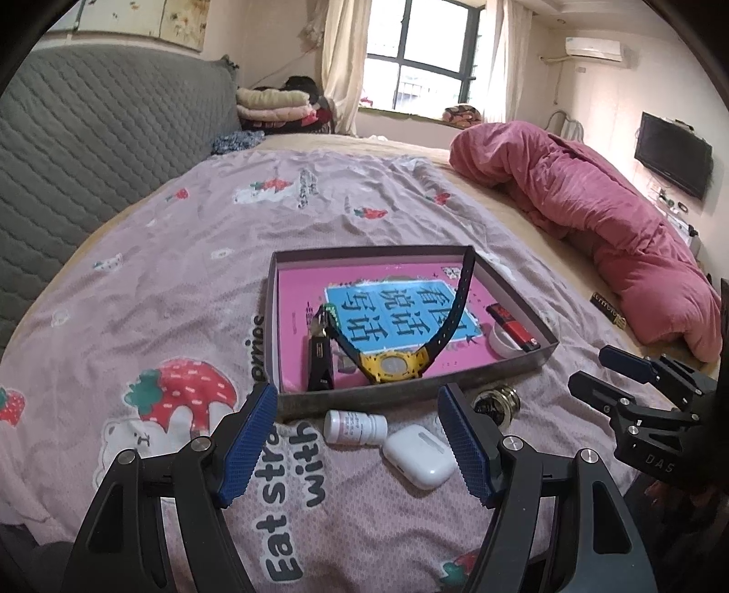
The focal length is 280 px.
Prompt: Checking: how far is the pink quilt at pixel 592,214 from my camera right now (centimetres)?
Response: I'd estimate 45.7 centimetres.

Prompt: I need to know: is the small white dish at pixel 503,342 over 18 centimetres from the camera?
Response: yes

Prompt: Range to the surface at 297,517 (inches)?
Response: 6.1 inches, roughly.

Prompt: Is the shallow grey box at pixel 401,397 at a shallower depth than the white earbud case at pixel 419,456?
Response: no

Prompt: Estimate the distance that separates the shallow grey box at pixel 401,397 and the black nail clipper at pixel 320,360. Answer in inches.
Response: Close to 2.9 inches.

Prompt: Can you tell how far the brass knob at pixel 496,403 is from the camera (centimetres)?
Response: 22.0 centimetres.

